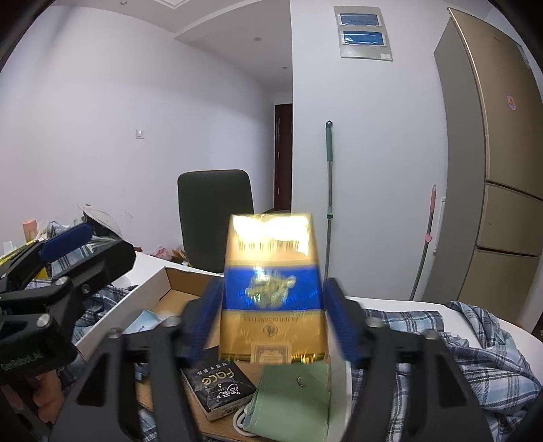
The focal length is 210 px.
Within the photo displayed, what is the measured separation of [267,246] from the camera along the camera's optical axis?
0.116 metres

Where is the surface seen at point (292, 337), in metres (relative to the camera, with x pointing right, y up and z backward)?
(0.011, -0.055, -0.094)

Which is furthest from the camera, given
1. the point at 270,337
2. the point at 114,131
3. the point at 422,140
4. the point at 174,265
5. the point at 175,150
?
the point at 175,150

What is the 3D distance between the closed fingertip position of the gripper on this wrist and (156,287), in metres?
0.205

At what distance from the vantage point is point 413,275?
1.060 meters

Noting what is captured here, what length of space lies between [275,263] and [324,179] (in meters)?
1.148

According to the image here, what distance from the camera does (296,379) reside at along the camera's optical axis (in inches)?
5.28

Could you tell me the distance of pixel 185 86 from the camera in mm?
1716

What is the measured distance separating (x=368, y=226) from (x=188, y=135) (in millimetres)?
1928

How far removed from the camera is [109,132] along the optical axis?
113.1cm

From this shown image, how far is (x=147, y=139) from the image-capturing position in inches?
59.18

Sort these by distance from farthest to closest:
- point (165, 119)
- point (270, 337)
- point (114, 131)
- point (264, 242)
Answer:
point (165, 119) > point (114, 131) > point (264, 242) > point (270, 337)

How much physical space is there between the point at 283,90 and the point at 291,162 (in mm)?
1506

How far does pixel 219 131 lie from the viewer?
2407 mm

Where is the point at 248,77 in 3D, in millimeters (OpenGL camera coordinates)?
(-358, 2390, -2698)

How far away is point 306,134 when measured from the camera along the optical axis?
1146 mm

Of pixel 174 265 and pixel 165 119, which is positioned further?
pixel 165 119

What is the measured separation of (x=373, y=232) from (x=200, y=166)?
1925 millimetres

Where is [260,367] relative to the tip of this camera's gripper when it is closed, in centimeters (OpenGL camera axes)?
(-1.1, -10.1, -4.2)

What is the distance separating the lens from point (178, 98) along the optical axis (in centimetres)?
167.4

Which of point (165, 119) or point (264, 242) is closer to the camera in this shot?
point (264, 242)

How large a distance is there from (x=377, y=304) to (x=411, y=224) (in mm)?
995

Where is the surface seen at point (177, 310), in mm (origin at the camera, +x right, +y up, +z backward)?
(-124, -110, -241)

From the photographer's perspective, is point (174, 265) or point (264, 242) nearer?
point (264, 242)

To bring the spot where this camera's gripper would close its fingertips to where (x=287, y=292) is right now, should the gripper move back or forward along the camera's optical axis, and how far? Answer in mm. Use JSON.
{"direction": "back", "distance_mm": 25}

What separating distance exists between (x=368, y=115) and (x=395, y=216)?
1.957 feet

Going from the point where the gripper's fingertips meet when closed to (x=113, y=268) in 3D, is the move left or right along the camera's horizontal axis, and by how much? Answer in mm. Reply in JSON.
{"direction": "left", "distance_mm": 85}
